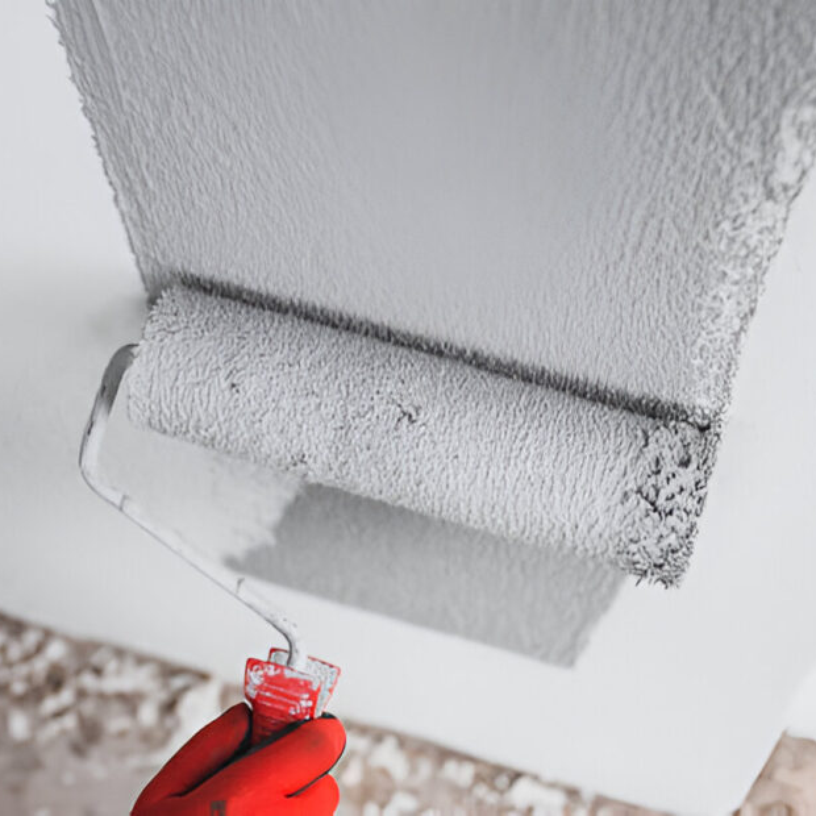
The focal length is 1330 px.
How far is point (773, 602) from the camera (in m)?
0.61
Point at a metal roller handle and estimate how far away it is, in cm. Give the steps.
Pixel: (162, 531)
Opposite edges: (91, 409), (299, 670)
Apparent span = sqrt((299 - 91)^2 + (670 - 409)^2) = 334 px
True span: about 14.6 cm
Distance = focal length * true span / apparent span = 1330 * 14.6 / 334 = 58.1 cm
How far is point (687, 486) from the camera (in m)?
0.53
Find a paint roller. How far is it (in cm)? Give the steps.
Pixel: (396, 445)
Opposite edges: (102, 387), (702, 498)
Apparent span = sqrt((702 - 102)^2 + (498 - 387)^2) = 610 px
True span: about 25.0 cm
Distance = focal length * true span / apparent span = 1330 * 25.0 / 610 = 54.5 cm
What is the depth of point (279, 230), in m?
0.55
